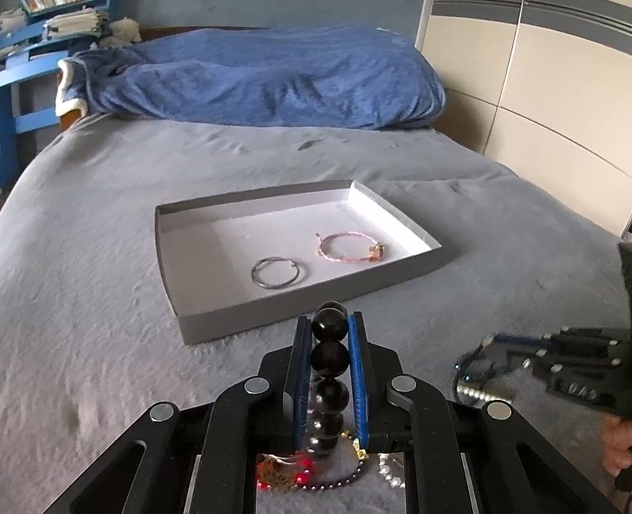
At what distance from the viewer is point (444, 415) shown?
6.1cm

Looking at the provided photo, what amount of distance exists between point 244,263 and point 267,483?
225 millimetres

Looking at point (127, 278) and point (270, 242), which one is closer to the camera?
point (127, 278)

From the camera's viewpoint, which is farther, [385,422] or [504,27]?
[504,27]

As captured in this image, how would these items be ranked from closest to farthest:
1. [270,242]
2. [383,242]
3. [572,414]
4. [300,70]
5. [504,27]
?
[572,414] < [270,242] < [383,242] < [300,70] < [504,27]

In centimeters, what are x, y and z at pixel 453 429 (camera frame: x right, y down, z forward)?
(3.0, 3.8, 5.7)

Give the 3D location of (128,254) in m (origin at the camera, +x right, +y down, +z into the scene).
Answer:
(-0.215, -0.001, 0.311)

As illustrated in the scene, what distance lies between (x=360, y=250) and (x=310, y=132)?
1.918 ft

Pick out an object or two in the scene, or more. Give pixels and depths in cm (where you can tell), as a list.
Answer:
- wardrobe [559,41]: 83.3 cm
- grey tray [190,313]
- black bead bracelet [330,356]
- pink bracelet [349,245]
- blue blanket [271,75]: 89.6 cm
- blue shelf [16,65]

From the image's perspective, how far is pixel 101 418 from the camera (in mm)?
164

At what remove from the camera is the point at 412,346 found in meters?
0.265

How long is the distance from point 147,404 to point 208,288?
0.430ft

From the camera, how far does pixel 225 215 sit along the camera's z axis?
0.390m

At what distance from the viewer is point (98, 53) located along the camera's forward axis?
2.370 ft

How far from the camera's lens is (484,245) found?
16.96 inches

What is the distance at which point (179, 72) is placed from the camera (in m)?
0.807

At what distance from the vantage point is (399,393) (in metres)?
0.071

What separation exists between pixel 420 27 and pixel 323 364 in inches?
91.53
